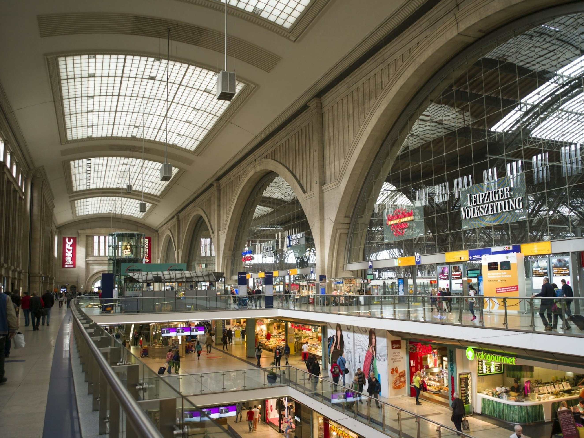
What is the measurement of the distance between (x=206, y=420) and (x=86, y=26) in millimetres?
28117

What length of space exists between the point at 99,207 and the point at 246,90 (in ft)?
164

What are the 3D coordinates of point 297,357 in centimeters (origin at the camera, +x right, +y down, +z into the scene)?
(38, 875, 3025)

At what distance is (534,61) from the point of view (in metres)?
17.9

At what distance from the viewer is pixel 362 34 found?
2359 centimetres

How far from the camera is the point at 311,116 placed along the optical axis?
101ft

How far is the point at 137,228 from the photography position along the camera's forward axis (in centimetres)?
7987

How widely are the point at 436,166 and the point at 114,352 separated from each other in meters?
20.7

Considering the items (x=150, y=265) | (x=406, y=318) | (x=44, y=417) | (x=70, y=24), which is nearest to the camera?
(x=44, y=417)

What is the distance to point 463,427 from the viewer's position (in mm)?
14187

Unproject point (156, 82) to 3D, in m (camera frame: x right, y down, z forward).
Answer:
(-9.23, -9.27, 34.08)

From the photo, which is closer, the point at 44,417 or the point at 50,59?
the point at 44,417

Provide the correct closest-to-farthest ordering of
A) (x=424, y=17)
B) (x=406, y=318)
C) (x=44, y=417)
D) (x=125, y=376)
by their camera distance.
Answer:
(x=125, y=376), (x=44, y=417), (x=406, y=318), (x=424, y=17)

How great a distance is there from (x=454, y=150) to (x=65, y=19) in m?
19.8

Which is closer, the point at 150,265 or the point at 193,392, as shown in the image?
the point at 193,392

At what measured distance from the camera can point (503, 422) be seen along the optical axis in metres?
16.0

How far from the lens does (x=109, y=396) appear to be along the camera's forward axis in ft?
10.2

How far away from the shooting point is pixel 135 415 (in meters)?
1.67

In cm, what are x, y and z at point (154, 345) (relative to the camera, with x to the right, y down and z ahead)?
(-911, 845, 3252)

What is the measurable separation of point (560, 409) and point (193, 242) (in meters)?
52.9

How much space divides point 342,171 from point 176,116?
17.9m

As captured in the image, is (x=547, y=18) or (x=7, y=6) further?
(x=7, y=6)

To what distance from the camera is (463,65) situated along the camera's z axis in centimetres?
2097
